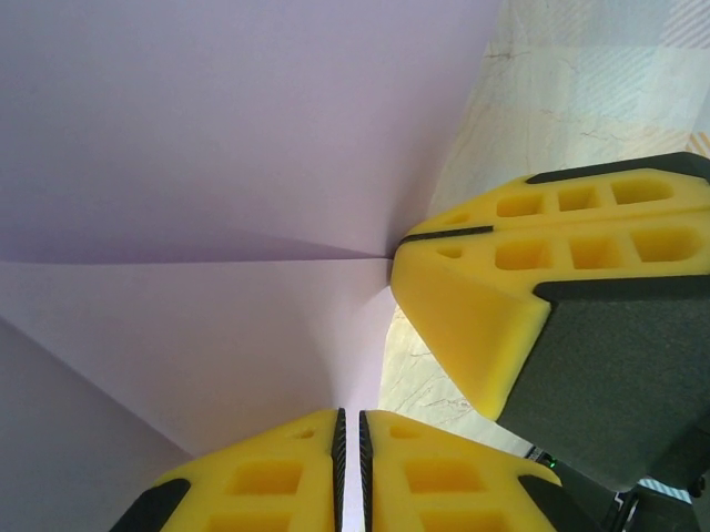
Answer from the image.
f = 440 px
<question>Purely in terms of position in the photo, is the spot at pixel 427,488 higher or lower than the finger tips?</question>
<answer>The spot at pixel 427,488 is lower in the photo.</answer>
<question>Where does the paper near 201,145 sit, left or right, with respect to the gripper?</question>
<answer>Should be left.</answer>
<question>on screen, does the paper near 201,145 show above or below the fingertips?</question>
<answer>In the photo, the paper near 201,145 is above the fingertips.</answer>
